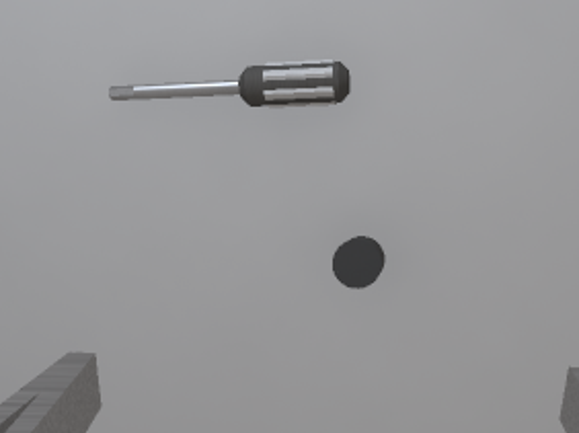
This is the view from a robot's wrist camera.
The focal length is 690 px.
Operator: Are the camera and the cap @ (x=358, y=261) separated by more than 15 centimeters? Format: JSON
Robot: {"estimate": true}
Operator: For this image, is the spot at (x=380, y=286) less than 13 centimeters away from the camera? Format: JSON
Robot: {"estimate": false}
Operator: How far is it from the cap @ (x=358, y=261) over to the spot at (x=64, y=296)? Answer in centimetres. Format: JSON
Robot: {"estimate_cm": 12.8}
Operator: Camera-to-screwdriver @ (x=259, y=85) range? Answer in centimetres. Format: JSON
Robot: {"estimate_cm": 26.1}
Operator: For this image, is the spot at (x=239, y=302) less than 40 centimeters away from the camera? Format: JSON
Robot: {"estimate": true}
